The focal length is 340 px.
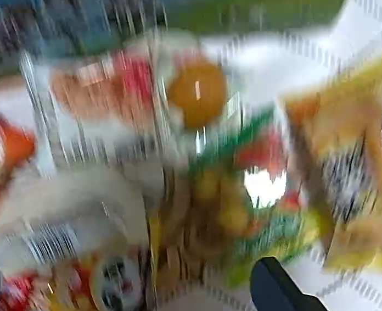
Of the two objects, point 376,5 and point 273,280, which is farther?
point 376,5

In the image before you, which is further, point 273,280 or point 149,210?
point 149,210

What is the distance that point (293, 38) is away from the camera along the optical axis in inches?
7.94

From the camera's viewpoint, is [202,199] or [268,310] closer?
[268,310]

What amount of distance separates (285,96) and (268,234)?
83 mm

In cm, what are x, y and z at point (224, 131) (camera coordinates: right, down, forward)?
(2.0, -1.4, 20.4)

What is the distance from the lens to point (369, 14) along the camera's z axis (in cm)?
19.6

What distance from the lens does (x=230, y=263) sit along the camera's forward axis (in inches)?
7.91

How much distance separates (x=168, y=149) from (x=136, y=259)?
0.220 feet

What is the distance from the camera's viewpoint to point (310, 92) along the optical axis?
0.643ft

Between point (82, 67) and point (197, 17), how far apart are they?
7.5cm

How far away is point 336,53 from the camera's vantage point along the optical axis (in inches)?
7.81

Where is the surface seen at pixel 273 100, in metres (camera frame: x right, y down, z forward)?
(0.051, -0.033, 0.203)

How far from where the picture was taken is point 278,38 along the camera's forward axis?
0.658 ft

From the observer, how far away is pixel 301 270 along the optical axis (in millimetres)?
197

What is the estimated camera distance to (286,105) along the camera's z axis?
0.20 metres

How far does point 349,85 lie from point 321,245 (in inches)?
3.77
